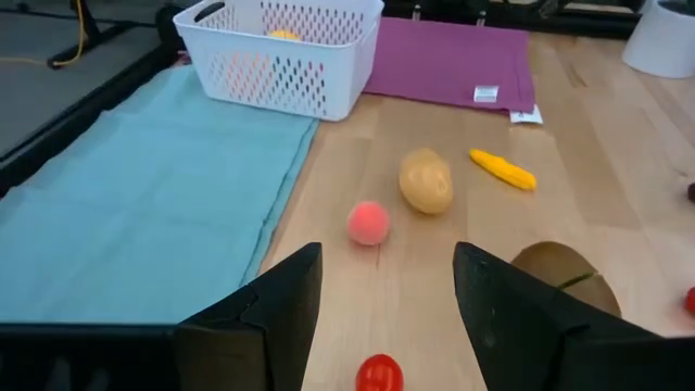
Would the gripper still be short of the red toy fruit at (380, 374) after advancing 2 centimeters in the direction it points?
1. No
2. Yes
Answer:
2
Give the distance from the end effector fingertips to the small pink-red ball at (367, 218).
1. 24.9 centimeters
2. 13.8 centimeters
Answer:
2
What is the vertical displacement of the red toy fruit at (380, 374) from the gripper axis in the gripper frame?
1. down by 9.1 centimeters
2. up by 9.1 centimeters
Answer:
1
